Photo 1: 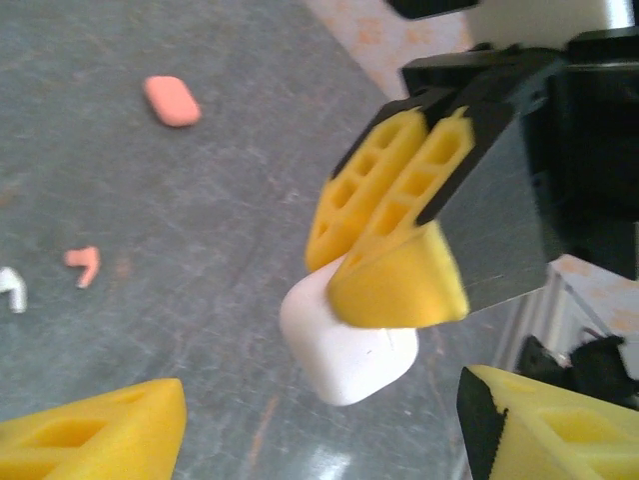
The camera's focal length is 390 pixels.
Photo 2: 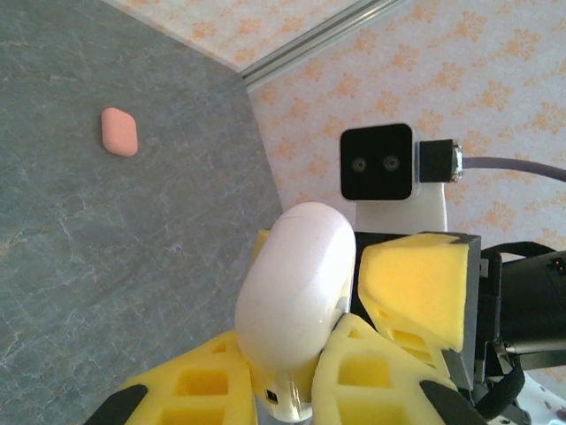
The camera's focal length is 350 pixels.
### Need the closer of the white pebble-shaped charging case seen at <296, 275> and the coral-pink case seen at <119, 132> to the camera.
The white pebble-shaped charging case.

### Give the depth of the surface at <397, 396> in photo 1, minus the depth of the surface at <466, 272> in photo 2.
0.299 m.

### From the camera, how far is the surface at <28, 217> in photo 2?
0.327 m.

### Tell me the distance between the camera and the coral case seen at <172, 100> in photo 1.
0.408 m.

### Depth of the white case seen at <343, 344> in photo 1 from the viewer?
0.124 m.

